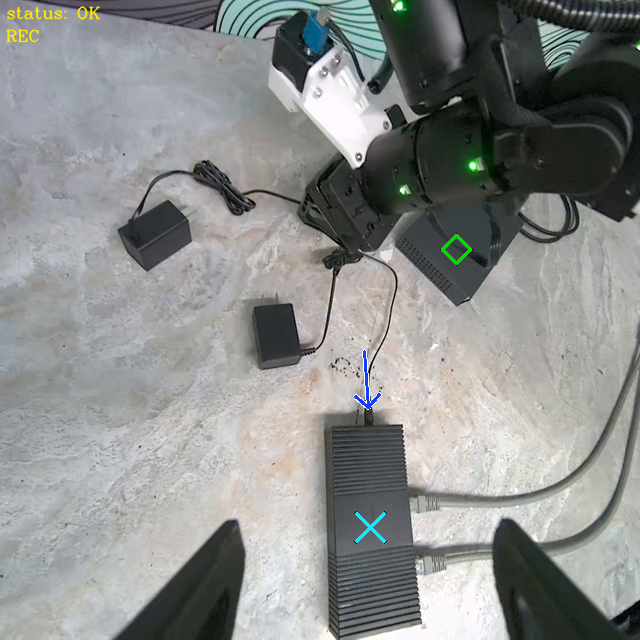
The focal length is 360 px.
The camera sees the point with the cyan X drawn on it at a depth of 28.4 centimeters.
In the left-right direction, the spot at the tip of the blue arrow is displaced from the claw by 0.4 centimeters right.
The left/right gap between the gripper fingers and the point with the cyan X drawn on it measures 0.5 centimeters right.
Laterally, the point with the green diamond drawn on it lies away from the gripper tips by 10.8 centimeters right.
